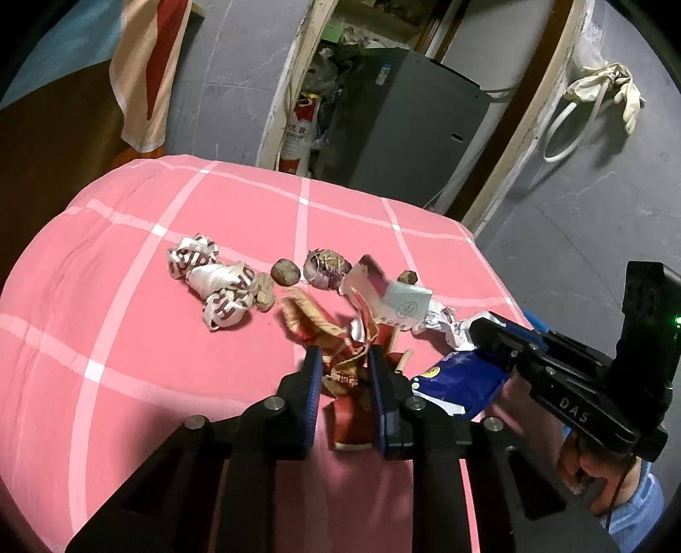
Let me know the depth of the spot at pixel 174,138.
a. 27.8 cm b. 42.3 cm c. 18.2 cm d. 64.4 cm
b
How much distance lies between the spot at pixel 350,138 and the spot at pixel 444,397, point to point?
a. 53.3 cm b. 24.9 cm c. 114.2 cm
c
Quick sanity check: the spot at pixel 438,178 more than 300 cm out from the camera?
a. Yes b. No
b
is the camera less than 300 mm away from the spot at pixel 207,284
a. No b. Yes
b
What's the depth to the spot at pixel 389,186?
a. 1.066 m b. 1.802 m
a
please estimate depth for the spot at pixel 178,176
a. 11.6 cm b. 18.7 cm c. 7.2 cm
b
